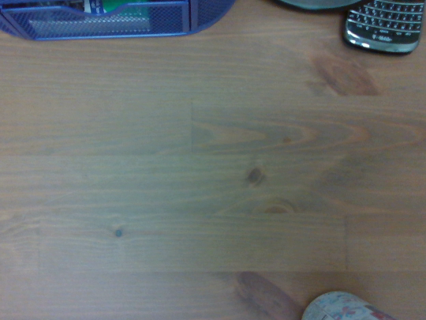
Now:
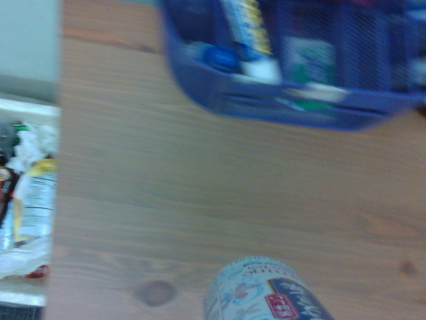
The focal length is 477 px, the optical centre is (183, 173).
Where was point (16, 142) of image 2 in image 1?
out of view
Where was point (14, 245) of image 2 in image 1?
out of view
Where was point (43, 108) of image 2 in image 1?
out of view
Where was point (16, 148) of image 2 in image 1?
out of view
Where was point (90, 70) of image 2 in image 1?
out of view
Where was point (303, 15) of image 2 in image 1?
out of view
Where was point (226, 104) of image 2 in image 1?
[28, 24]
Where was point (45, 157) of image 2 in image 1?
out of view
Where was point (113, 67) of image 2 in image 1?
out of view
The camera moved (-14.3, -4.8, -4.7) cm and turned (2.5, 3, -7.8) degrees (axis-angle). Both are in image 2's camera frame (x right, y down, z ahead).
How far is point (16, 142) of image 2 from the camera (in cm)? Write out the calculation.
In image 1: out of view, so can't triangulate
Estimated depth ≈ 89.7 cm
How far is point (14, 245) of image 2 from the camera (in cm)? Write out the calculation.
In image 1: out of view, so can't triangulate
Estimated depth ≈ 89.8 cm
